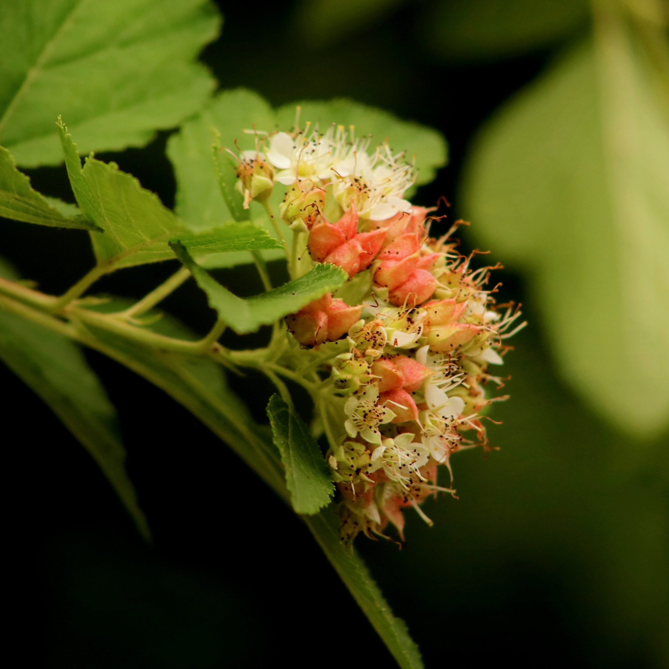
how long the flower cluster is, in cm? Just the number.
4.5
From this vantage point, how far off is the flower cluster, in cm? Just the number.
12.4
